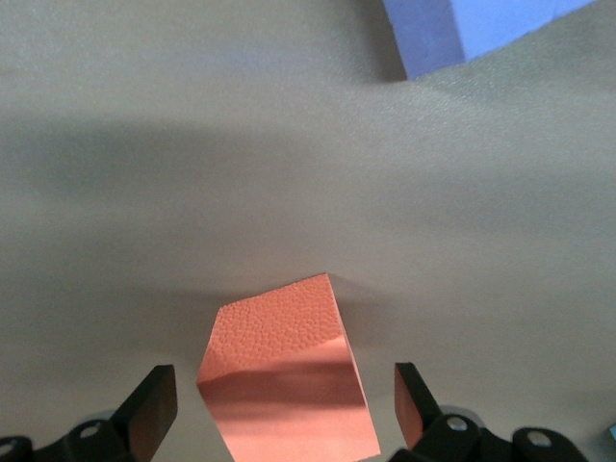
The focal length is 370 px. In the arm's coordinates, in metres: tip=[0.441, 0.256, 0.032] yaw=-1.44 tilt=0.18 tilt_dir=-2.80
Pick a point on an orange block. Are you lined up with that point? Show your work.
Orange block: pixel (283, 374)
Spot straight below the gripper: (285, 368)
Error right in the image ≈ 0.000 m
Error up in the image ≈ 0.014 m
Image right, in the arm's axes = (cos(yaw), sin(yaw)) = (cos(-1.44), sin(-1.44)) = (0.130, -0.991)
Image up, in the arm's axes = (-sin(yaw), cos(yaw)) = (0.991, 0.130)
Move = error right × image right + error up × image up = 0.000 × (0.130, -0.991) + 0.014 × (0.991, 0.130) = (0.014, 0.002) m
New position = tip + move = (0.441, 0.256) + (0.014, 0.002) = (0.455, 0.258) m
Distance to move = √(0.014² + 0.002²) = 0.014 m
Lined up (within 0.02 m)? 0.014 < 0.02, so yes
